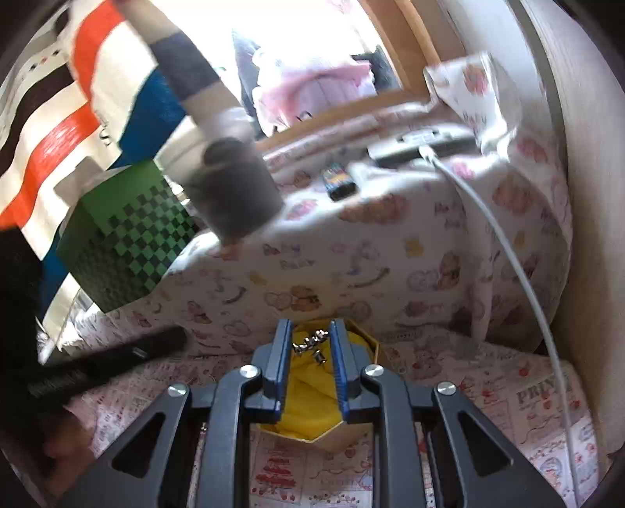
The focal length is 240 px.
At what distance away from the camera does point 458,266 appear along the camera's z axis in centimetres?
17.5

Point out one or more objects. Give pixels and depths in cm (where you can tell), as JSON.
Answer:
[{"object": "blurred grey cup", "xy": [234, 195], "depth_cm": 18.9}, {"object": "green chequered box", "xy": [125, 242], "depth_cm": 19.6}, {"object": "worktop", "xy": [508, 406]}, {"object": "white cable", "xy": [526, 282]}]

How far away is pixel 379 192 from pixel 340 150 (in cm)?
11.0

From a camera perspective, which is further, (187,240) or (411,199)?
(187,240)

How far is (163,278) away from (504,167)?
337 millimetres

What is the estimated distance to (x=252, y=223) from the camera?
203 millimetres

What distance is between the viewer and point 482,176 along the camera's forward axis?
12.4 cm

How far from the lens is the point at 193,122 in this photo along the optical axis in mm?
159

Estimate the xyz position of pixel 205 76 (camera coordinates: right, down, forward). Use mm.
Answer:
(-87, -154, 137)

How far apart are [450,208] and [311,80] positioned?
262mm

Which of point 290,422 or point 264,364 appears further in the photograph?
point 290,422

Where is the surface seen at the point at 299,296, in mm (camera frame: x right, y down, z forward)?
(-10, 30, 218)

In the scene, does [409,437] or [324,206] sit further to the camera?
[324,206]

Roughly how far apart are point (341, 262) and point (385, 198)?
58 millimetres

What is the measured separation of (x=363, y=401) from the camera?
0.068 meters

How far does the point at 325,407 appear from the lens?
0.569 ft

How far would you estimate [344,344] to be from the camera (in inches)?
3.84

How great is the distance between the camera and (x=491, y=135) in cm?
13.1
